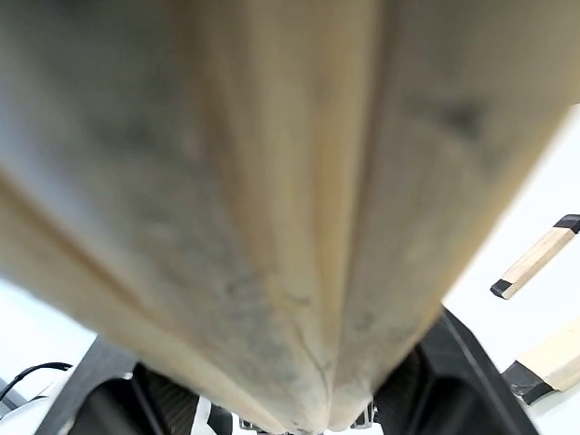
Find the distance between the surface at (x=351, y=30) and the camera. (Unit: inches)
1.2 inches
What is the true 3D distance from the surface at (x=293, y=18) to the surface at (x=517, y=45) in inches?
1.0 inches
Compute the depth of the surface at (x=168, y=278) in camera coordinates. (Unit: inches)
1.6 inches
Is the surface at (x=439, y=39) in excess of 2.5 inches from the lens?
no
